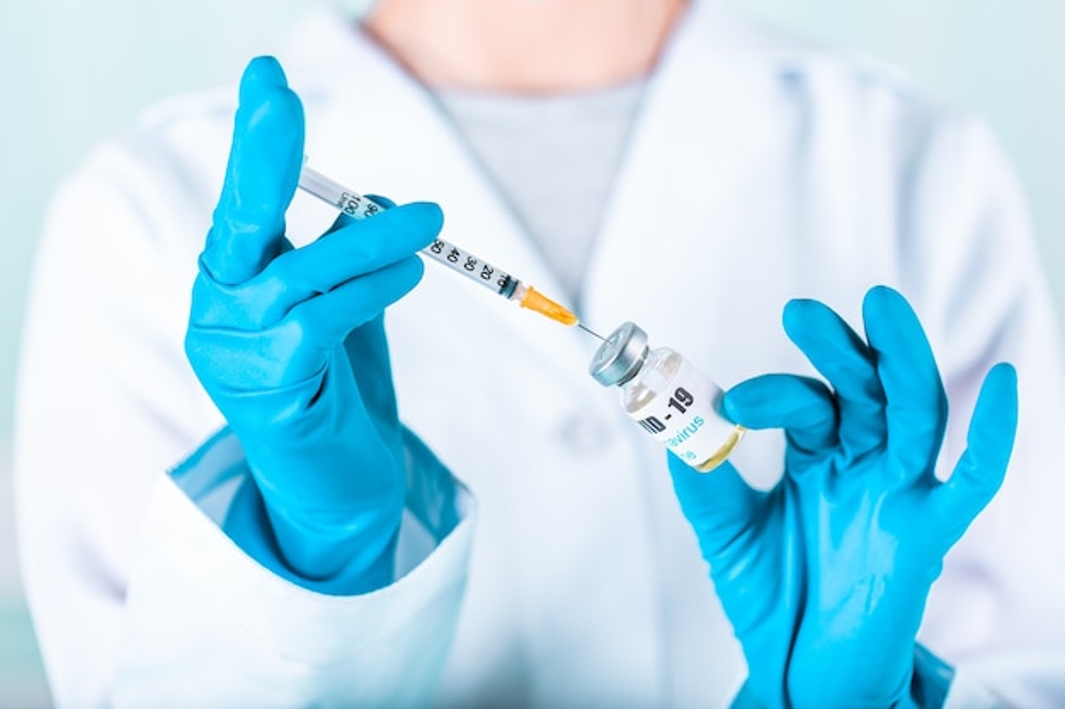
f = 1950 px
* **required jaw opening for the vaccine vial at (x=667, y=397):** 3 cm.
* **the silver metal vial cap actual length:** 2 cm.
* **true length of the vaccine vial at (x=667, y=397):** 6 cm.
